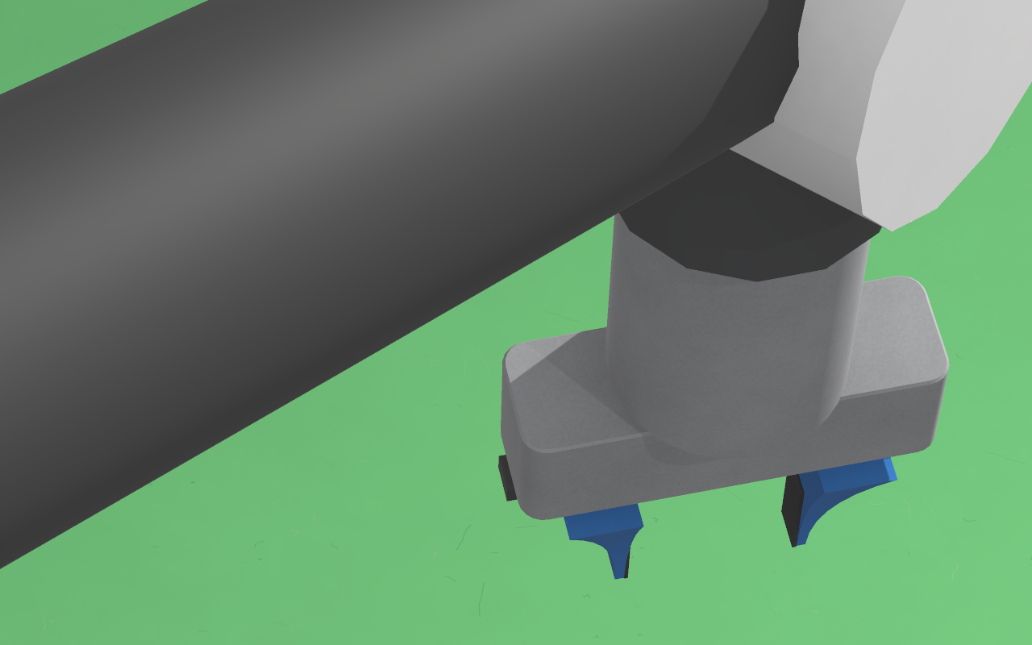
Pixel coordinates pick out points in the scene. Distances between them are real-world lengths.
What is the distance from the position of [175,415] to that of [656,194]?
206 mm

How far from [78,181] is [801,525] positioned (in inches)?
14.67

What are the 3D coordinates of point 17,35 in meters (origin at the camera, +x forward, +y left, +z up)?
(2.561, 0.325, 0.187)

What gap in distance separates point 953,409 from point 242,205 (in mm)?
1796

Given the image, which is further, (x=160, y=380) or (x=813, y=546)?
(x=813, y=546)

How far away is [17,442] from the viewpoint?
54.0 cm

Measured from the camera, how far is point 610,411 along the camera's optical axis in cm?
84.0

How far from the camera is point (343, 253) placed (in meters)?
0.59

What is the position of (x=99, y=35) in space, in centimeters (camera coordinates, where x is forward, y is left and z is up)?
(256.1, 27.1, 18.7)

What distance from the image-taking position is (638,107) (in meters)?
0.64

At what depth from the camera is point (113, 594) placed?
224.9 centimetres

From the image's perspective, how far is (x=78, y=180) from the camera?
55.9 cm

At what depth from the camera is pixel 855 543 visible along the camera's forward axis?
7.462 ft

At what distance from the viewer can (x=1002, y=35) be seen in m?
0.72

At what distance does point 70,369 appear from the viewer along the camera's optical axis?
54.6 cm

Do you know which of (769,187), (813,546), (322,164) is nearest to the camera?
(322,164)

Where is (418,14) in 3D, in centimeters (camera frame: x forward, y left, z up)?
(61.4, 1.5, 4.8)

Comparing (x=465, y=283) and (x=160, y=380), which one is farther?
(x=465, y=283)

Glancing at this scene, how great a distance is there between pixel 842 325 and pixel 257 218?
9.95 inches

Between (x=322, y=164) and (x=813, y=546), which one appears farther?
(x=813, y=546)

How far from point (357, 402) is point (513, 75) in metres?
1.73

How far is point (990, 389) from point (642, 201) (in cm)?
161.8

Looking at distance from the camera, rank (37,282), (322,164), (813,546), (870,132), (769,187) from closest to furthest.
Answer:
1. (37,282)
2. (322,164)
3. (870,132)
4. (769,187)
5. (813,546)
